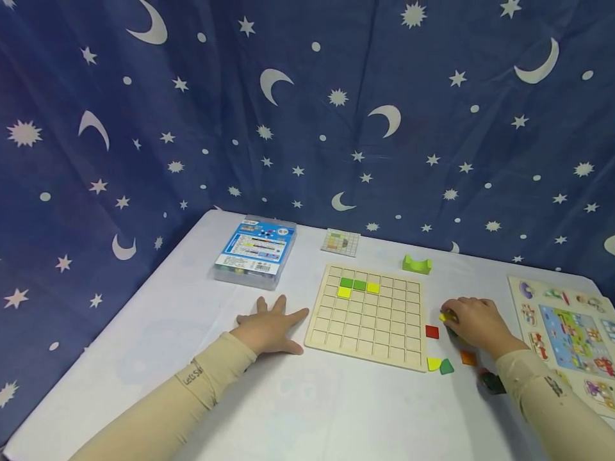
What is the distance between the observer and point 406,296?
0.647m

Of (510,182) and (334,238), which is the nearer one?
(510,182)

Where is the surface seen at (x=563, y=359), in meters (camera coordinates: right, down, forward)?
(0.485, 0.272, 0.551)

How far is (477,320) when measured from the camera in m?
0.499

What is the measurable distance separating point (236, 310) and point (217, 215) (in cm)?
34.3

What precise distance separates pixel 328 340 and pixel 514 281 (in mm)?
481

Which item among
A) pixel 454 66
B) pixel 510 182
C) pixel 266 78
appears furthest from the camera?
pixel 510 182

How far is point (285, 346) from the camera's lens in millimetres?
527

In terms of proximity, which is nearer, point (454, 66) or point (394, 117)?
point (454, 66)

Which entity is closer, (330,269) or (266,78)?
(266,78)

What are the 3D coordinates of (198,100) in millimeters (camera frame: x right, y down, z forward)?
(-210, -280, 608)

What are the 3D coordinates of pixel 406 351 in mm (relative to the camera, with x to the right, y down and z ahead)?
(182, 246, 551)

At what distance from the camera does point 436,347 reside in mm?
559

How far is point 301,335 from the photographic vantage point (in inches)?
22.27

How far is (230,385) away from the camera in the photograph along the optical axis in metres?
0.401

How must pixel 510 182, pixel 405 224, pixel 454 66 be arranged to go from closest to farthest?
1. pixel 454 66
2. pixel 510 182
3. pixel 405 224

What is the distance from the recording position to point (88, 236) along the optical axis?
19.12 inches

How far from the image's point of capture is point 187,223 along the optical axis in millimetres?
785

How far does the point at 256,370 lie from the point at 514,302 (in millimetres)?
562

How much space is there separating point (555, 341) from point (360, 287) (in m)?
0.402

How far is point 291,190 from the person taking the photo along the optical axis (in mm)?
726

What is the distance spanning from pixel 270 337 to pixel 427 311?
0.347 m

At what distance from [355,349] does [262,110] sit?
1.716ft
